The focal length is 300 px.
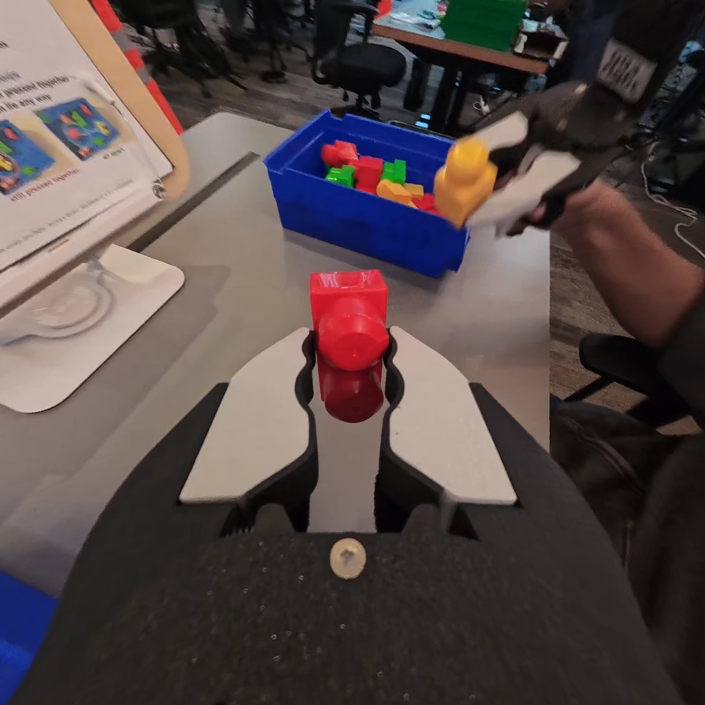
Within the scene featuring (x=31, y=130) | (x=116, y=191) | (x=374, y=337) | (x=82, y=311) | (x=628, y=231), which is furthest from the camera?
(x=82, y=311)

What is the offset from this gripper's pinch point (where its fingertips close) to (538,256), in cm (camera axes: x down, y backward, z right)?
(-15.3, -35.8, 31.6)

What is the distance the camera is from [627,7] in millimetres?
189

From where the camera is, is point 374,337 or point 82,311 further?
point 82,311

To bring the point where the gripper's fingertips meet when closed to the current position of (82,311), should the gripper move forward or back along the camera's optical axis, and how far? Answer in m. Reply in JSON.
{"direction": "forward", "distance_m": 0.201}

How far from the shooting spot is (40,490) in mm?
256

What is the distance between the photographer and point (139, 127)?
283 millimetres

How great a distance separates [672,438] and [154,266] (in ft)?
2.442

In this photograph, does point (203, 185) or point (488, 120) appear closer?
point (488, 120)

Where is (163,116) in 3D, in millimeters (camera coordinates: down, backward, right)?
(-241, -302, -193)

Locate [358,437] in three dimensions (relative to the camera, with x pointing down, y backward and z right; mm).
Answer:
(89, -307, 7)

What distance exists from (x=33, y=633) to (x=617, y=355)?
24.99 inches

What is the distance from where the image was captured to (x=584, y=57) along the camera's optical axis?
45.83 inches

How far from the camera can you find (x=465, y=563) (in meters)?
0.048

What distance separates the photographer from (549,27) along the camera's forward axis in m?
1.241

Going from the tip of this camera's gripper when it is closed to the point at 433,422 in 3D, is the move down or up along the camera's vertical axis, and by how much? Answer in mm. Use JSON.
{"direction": "down", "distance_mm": 28}

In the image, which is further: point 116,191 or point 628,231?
point 628,231

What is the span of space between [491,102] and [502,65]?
6.379 ft

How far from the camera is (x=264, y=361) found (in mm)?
103

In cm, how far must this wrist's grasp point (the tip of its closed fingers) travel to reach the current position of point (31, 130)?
29.9

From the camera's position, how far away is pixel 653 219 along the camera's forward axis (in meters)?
2.009

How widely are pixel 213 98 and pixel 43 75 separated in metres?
2.929

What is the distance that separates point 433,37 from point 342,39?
2.204 ft

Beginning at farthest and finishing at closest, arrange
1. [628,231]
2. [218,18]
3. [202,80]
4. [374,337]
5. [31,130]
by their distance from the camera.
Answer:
[218,18] → [202,80] → [628,231] → [31,130] → [374,337]

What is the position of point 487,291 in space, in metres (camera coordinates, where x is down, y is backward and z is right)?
(-0.091, -0.444, 0.203)

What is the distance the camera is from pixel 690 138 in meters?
2.393

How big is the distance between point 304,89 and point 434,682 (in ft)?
11.659
